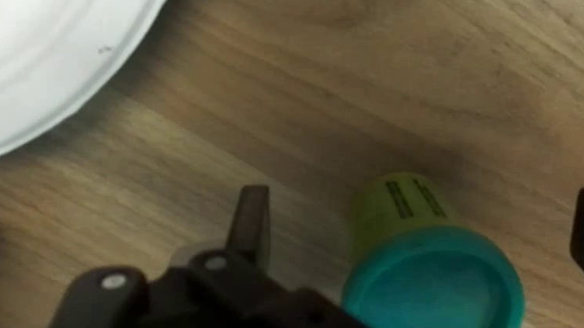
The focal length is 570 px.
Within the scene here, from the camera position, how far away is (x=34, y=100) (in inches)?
6.55

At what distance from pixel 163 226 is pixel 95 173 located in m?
0.030

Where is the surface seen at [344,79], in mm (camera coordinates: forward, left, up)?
(185, -17, 28)

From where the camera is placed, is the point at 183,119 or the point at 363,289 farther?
the point at 183,119

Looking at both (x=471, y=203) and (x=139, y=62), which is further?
(x=471, y=203)

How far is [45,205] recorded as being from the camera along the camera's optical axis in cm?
20.4

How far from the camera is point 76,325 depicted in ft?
0.324

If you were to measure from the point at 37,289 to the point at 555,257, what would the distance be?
0.194 meters

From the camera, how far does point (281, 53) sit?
0.181 meters

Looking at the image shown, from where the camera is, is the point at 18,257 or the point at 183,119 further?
the point at 18,257

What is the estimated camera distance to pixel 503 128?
0.192 m

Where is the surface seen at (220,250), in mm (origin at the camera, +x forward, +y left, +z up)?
(120, 15, -18)

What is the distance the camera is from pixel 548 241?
0.211 meters

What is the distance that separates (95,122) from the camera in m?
0.191

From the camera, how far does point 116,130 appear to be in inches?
7.57

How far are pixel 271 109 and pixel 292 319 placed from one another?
0.348 feet

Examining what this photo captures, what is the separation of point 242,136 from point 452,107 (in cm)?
7.1
